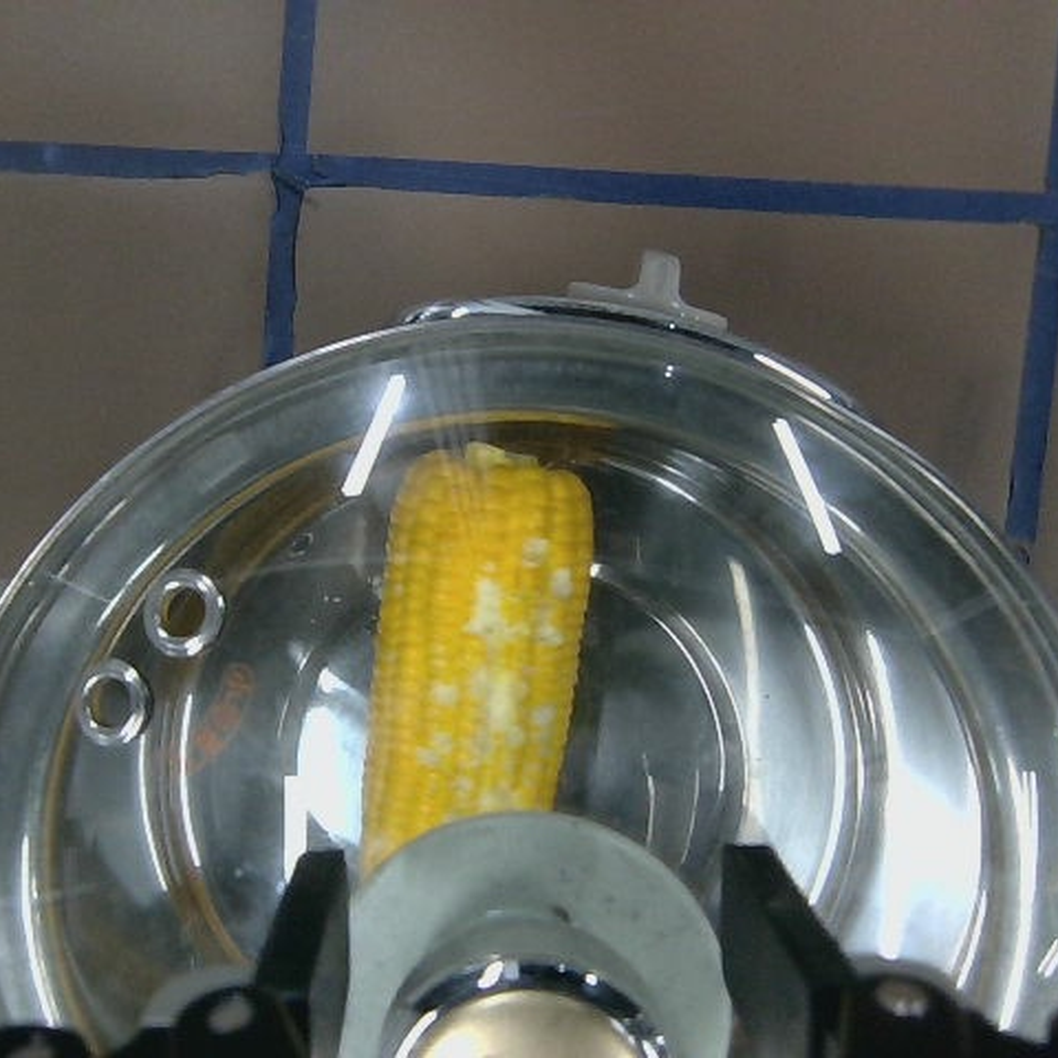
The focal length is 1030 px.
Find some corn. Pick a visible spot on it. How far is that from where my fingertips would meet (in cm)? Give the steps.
Where the fingertips would meet: at (531, 898), depth ~ 16.0 cm
Corn: at (492, 527), depth ~ 23.5 cm
Ahead = object depth - fingertip depth = 23.5 - 16.0 = 7.5 cm
Right of the fingertips ~ -0.3 cm
Down from the fingertips ~ -5.8 cm
Total distance = sqrt(ahead**2 + right**2 + down**2) = sqrt(7.5**2 + (-0.3)**2 + (-5.8)**2) = 9.5 cm
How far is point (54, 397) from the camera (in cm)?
33.9
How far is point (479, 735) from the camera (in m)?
0.24
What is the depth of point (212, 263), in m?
0.33
